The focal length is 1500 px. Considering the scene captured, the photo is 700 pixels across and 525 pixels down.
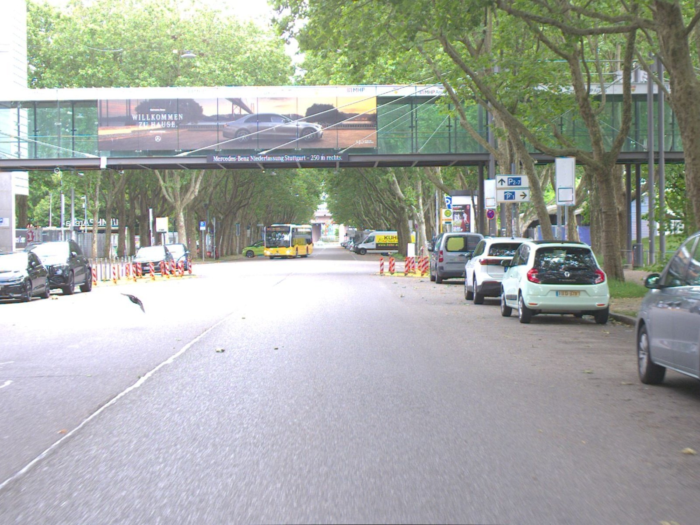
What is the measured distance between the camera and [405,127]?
64.5 metres

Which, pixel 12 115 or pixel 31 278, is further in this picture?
pixel 12 115

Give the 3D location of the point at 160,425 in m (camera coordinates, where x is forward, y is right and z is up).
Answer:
(12.25, -1.54, -1.32)

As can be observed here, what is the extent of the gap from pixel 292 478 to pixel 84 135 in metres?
56.7

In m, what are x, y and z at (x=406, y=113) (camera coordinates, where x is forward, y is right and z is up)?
(64.26, 2.42, 6.35)

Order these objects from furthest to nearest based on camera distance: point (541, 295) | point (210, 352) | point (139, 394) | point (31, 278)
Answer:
point (31, 278), point (541, 295), point (210, 352), point (139, 394)

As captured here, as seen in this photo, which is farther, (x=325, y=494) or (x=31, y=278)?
(x=31, y=278)

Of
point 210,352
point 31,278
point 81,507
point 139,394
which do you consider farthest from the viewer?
point 31,278

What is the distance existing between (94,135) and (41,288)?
23606mm

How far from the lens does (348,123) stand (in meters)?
64.5

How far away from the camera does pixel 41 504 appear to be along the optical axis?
8.64 m

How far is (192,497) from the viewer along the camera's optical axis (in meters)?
8.88

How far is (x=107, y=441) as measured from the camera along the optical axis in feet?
37.2

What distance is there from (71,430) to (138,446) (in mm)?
1175

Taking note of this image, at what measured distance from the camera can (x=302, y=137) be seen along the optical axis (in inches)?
2539

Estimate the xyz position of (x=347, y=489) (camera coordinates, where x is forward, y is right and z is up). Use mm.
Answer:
(9216, -14, -1384)

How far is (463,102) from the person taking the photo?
59693 millimetres

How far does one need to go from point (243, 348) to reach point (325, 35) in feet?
69.4

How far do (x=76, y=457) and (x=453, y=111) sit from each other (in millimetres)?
50116

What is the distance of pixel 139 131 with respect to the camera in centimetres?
6451

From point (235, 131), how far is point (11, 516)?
186 ft

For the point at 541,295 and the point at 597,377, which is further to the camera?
the point at 541,295

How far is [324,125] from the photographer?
64464 millimetres
